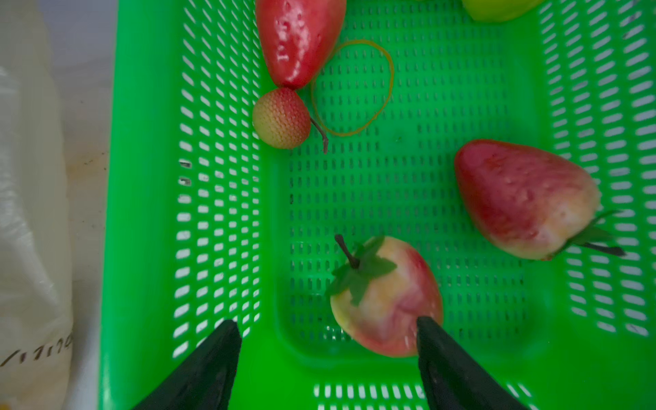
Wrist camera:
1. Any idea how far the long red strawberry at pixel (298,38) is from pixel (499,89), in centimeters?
15.4 centimetres.
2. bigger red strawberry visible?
Yep.
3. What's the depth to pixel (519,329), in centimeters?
16.3 centimetres.
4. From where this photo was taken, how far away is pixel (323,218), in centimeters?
17.2 centimetres.
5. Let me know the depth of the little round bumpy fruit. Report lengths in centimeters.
14.6 centimetres.
